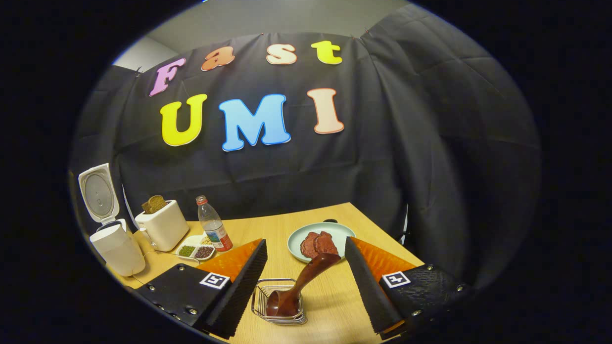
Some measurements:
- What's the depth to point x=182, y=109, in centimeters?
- Depth: 63.5 cm.
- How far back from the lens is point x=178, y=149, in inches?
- Depth: 26.5 in.
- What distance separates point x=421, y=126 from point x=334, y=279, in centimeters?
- 74.9 cm
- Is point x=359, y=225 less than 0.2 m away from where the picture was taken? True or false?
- False.
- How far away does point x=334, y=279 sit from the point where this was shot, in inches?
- Looks like 10.9 in.
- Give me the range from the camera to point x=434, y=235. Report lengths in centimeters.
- 50.8 cm, roughly.
